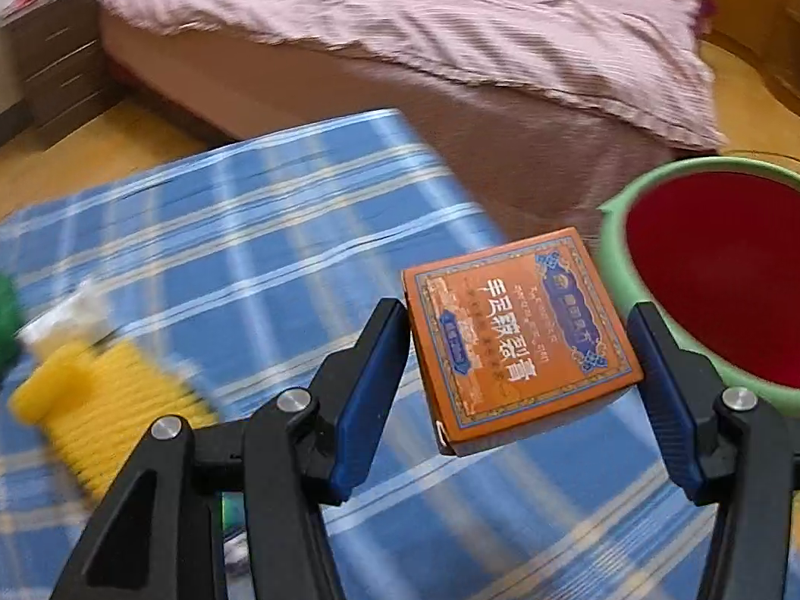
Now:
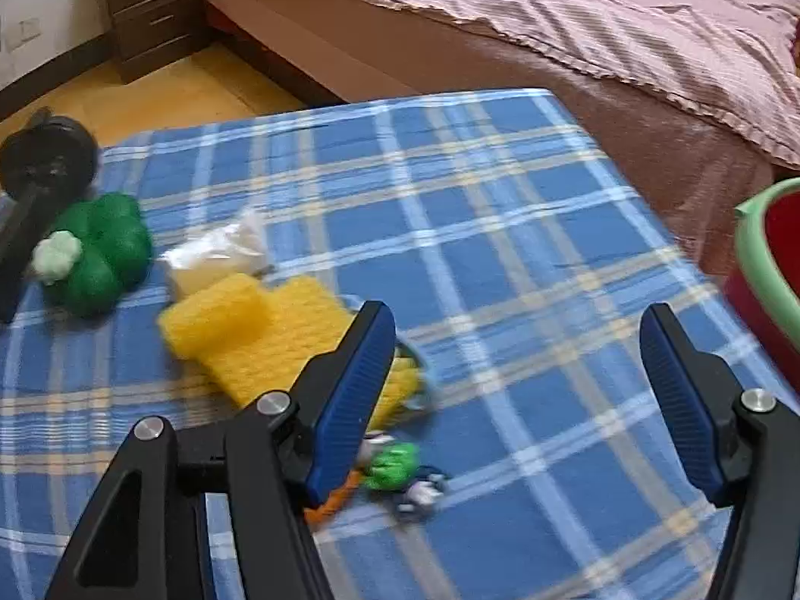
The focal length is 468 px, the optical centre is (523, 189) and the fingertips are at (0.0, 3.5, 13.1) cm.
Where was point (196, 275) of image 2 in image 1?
[45, 347]
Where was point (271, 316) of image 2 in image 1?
[93, 382]
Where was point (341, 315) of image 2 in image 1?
[152, 376]
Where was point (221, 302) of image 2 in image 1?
[48, 372]
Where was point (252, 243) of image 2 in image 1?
[92, 311]
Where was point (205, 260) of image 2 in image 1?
[53, 332]
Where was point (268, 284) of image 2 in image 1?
[98, 351]
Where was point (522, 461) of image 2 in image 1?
[336, 516]
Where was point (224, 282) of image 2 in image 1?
[57, 353]
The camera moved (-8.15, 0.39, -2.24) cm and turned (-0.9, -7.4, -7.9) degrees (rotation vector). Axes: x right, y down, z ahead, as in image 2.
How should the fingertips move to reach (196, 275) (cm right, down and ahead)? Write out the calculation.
In image 1: (45, 347)
Lens distortion: too large to triangulate
Depth ≈ 20.6 cm
Right of the camera ≈ -17.8 cm
Down from the camera ≈ 4.7 cm
From the fingertips = (right, down, depth) − fingertips = (-17.8, 4.7, 20.6) − (0.0, 3.5, 13.1) = (-17.8, 1.2, 7.5) cm
If I closed now, would that point be between the fingertips? no
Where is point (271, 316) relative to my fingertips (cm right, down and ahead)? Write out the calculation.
In image 1: (93, 382)
Lens distortion: too large to triangulate
Depth ≈ 18.6 cm
Right of the camera ≈ -11.6 cm
Down from the camera ≈ 5.8 cm
From the fingertips = (right, down, depth) − fingertips = (-11.6, 5.8, 18.6) − (0.0, 3.5, 13.1) = (-11.6, 2.3, 5.5) cm
If I closed now, would that point be between the fingertips? no
